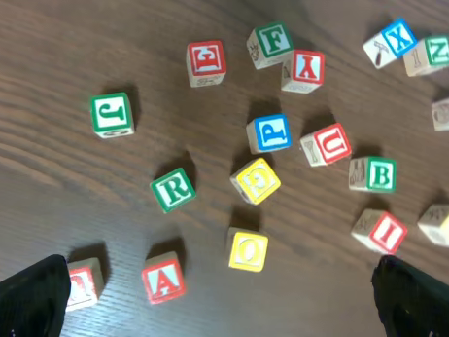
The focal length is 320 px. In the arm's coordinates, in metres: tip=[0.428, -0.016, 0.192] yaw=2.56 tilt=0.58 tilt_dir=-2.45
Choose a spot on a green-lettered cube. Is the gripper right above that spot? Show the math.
Green-lettered cube: at (172, 187)
Spot straight below the gripper: (177, 218)
Gap right in the picture ≈ -0.006 m
Gap up in the picture ≈ 0.028 m
Picture right, in the arm's axes = (cos(yaw), sin(yaw)) = (cos(2.56), sin(2.56)) = (-0.836, 0.549)
Picture up, in the arm's axes = (-sin(yaw), cos(yaw)) = (-0.549, -0.836)
Move = gap right × picture right + gap up × picture up = -0.006 × (-0.836, 0.549) + 0.028 × (-0.549, -0.836) = (-0.010, -0.027) m
Goal = tip + move = (0.428, -0.016) + (-0.010, -0.027) = (0.418, -0.043) m
Length of the move = √((-0.010)² + (-0.027)²) = 0.029 m
Lined up (within 0.02 m)? 0.029 ≥ 0.02, so no
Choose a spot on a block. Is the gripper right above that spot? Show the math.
Block: at (269, 43)
Spot straight below the gripper: (177, 218)
Gap right in the picture ≈ 0.076 m
Gap up in the picture ≈ 0.158 m
Picture right, in the arm's axes = (cos(yaw), sin(yaw)) = (cos(2.56), sin(2.56)) = (-0.836, 0.549)
Picture up, in the arm's axes = (-sin(yaw), cos(yaw)) = (-0.549, -0.836)
Move = gap right × picture right + gap up × picture up = 0.076 × (-0.836, 0.549) + 0.158 × (-0.549, -0.836) = (-0.150, -0.090) m
Goal = tip + move = (0.428, -0.016) + (-0.150, -0.090) = (0.278, -0.106) m
Length of the move = √((-0.150)² + (-0.090)²) = 0.175 m
Lined up (within 0.02 m)? 0.175 ≥ 0.02, so no
